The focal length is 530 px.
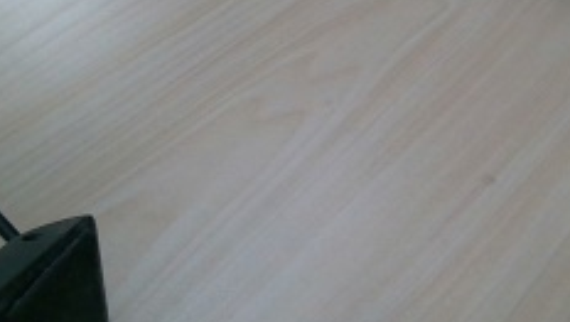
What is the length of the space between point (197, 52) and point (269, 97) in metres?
0.04

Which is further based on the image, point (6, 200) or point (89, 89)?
point (89, 89)

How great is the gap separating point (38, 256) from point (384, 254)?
0.554 feet

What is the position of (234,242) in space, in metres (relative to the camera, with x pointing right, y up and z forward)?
(-0.021, -0.034, 0.222)

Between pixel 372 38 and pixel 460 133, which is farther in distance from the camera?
pixel 372 38

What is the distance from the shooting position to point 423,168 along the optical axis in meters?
0.24

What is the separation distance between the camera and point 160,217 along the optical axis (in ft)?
0.74

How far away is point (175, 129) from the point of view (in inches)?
9.80

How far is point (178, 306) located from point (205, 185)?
54 millimetres

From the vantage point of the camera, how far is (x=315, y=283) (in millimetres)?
214

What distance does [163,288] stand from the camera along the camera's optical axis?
0.21 m

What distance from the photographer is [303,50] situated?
10.91 inches

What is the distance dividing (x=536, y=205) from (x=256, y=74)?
14.6cm

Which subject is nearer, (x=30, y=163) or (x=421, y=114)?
(x=30, y=163)

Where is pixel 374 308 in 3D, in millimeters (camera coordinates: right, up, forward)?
(36, -60, 210)

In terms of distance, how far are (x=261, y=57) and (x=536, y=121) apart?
14.1cm

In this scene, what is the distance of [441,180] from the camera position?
24.2cm

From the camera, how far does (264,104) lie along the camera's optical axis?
25.8 cm

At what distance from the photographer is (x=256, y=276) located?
21.5cm

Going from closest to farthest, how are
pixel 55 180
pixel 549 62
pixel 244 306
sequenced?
pixel 244 306 → pixel 55 180 → pixel 549 62

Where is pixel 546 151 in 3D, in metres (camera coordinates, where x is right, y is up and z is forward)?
(0.127, 0.005, 0.254)

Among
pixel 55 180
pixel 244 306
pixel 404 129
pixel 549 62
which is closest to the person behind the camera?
pixel 244 306

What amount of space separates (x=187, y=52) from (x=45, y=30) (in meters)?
0.07
